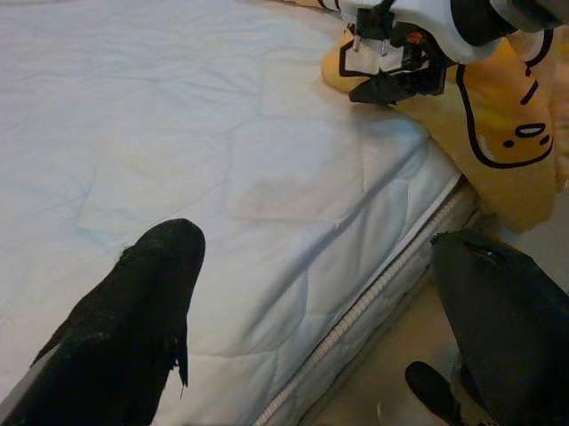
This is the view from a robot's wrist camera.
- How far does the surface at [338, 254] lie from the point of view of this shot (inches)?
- About 12.0 in
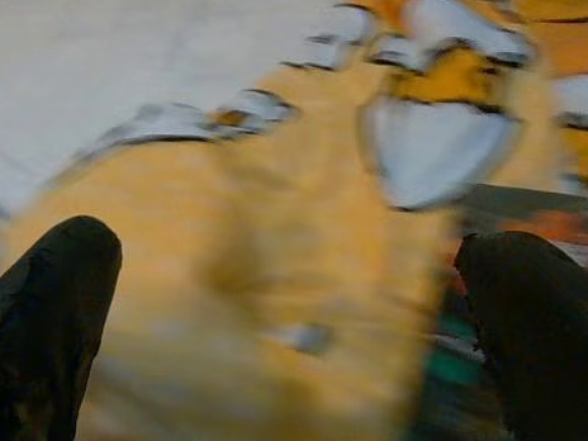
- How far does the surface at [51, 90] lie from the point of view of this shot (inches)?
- About 24.2 in
